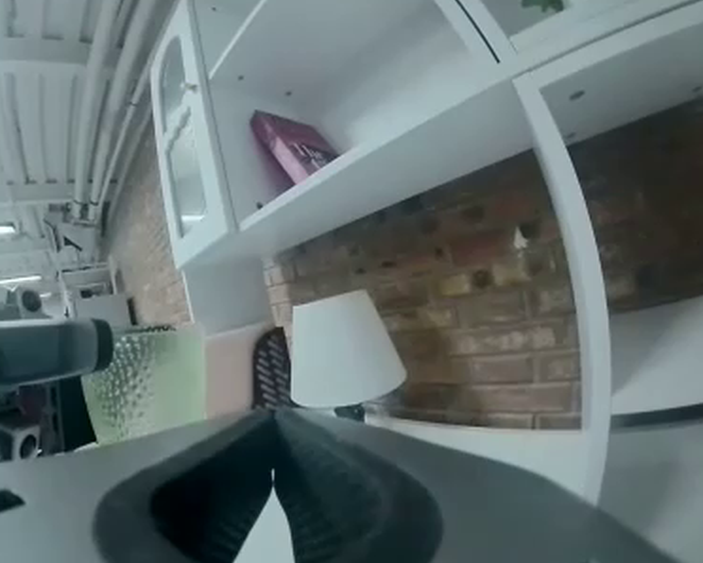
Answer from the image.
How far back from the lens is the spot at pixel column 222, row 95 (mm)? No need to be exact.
449 mm.
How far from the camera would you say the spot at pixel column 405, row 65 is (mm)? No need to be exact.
452 mm.
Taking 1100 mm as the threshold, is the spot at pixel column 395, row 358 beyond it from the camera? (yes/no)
No.
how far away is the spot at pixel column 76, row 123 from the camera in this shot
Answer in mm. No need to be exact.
1405 mm.
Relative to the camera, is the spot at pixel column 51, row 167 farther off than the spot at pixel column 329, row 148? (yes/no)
Yes.
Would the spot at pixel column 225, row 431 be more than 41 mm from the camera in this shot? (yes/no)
Yes.
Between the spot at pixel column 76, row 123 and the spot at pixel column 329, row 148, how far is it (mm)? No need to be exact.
2452 mm.
